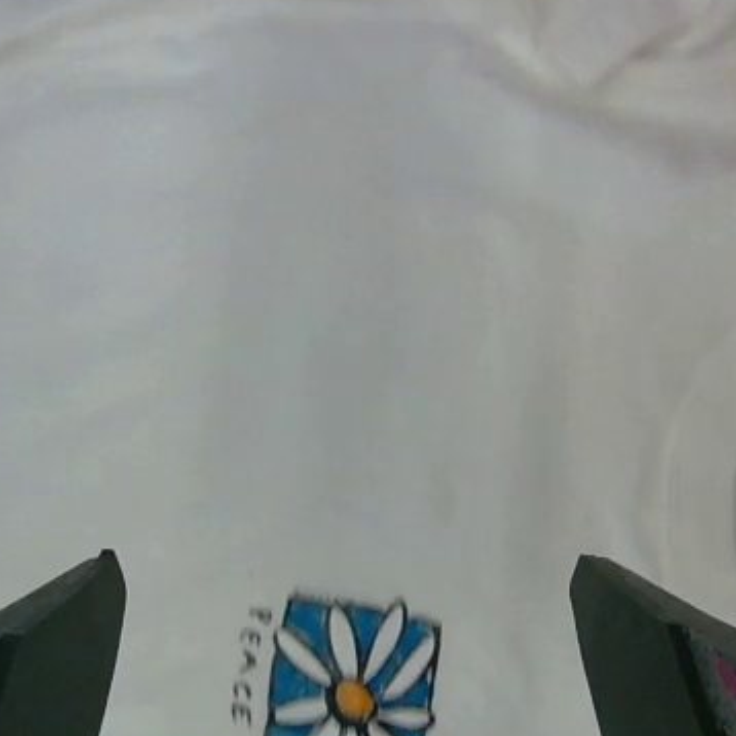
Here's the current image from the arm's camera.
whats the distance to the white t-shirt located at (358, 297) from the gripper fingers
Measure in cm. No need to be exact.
roughly 24 cm

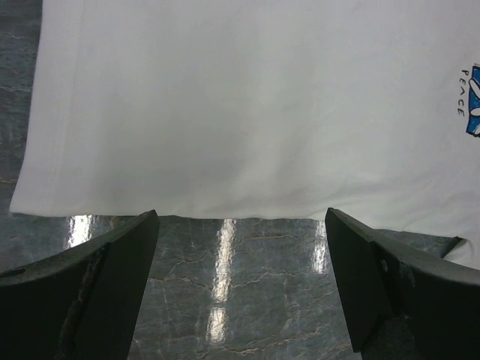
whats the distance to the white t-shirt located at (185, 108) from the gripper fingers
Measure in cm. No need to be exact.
roughly 10 cm

